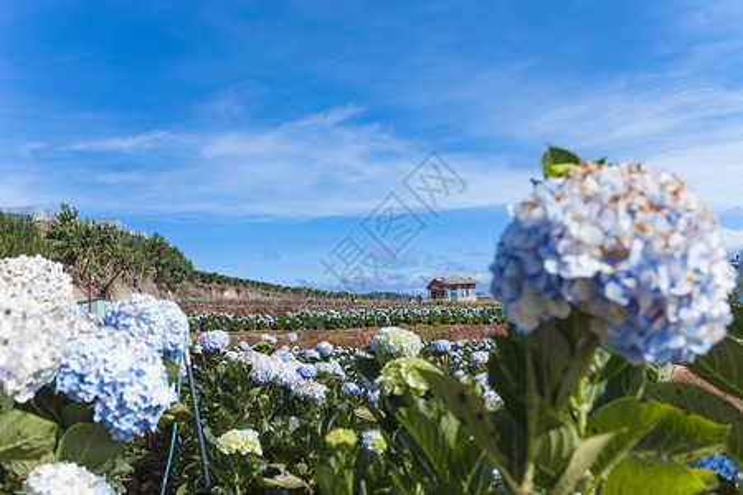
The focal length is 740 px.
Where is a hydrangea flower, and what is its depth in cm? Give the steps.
Pixel: (618, 263)
Endpoints: (507, 226), (727, 296)
Apparent size = √((727 − 507)² + (296 − 226)²) = 231 px
Actual size ≈ 18.0 cm
Distance = focal length × actual size ÷ apparent size = 740 × 18.0 ÷ 231 = 57.7 cm
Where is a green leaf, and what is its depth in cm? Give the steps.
Pixel: (654, 433)
Endpoints: (588, 429), (725, 436)
Apparent size = √((725 − 588)² + (436 − 429)²) = 137 px
Actual size ≈ 11.0 cm
Distance = focal length × actual size ÷ apparent size = 740 × 11.0 ÷ 137 = 59.4 cm
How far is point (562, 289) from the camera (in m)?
0.579
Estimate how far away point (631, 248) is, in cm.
57.9
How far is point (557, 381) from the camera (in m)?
0.583
